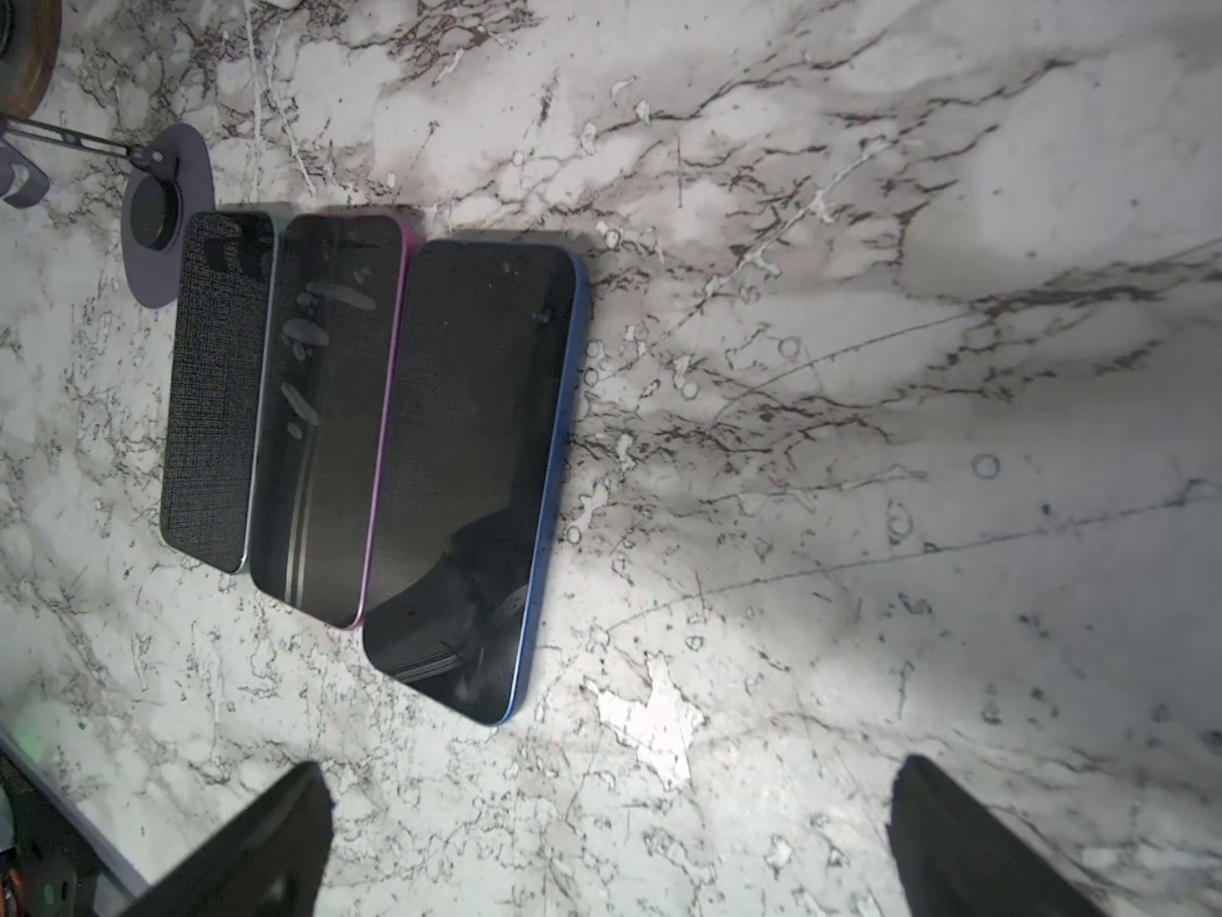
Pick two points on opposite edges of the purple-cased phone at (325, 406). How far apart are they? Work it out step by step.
Real size ≈ 14.6 cm
Edges: (294, 607), (355, 214)
Apparent size = √((355 - 294)² + (607 - 214)²) = 398 px
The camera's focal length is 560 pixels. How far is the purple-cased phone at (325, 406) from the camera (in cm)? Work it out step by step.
Depth = focal length × real size / apparent size = 560 × 14.6 / 398 = 20.5 cm
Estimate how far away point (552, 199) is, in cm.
18.3
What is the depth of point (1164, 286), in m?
0.12
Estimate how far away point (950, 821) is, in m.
0.08
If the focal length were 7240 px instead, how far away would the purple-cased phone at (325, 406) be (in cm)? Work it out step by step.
Depth = focal length × real size / apparent size = 7240 × 14.6 / 398 = 265.6 cm
